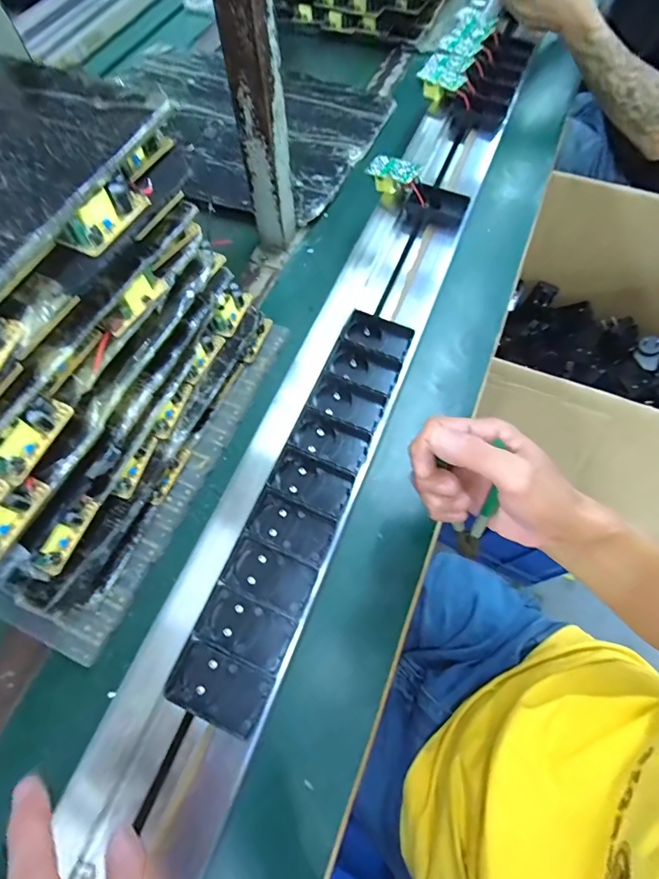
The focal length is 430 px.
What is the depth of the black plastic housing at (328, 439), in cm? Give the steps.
Opposite edges: (296, 425), (365, 461)
True size ≈ 7.3 cm
Size in pixels = √((365 − 296)² + (461 − 425)²) = 78 px
Depth = focal length × true size ÷ size in pixels = 430 × 7.3 ÷ 78 = 40.2 cm
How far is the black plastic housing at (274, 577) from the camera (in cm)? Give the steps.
Opposite edges: (230, 558), (310, 596)
True size ≈ 7.3 cm
Size in pixels = √((310 − 230)² + (596 − 558)²) = 89 px
Depth = focal length × true size ÷ size in pixels = 430 × 7.3 ÷ 89 = 35.3 cm
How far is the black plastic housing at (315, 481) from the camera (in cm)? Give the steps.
Opposite edges: (274, 468), (347, 504)
True size ≈ 7.3 cm
Size in pixels = √((347 − 274)² + (504 − 468)²) = 81 px
Depth = focal length × true size ÷ size in pixels = 430 × 7.3 ÷ 81 = 38.8 cm
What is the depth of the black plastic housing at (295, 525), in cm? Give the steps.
Opposite edges: (253, 511), (329, 548)
True size ≈ 7.4 cm
Size in pixels = √((329 − 253)² + (548 − 511)²) = 85 px
Depth = focal length × true size ÷ size in pixels = 430 × 7.4 ÷ 85 = 37.4 cm
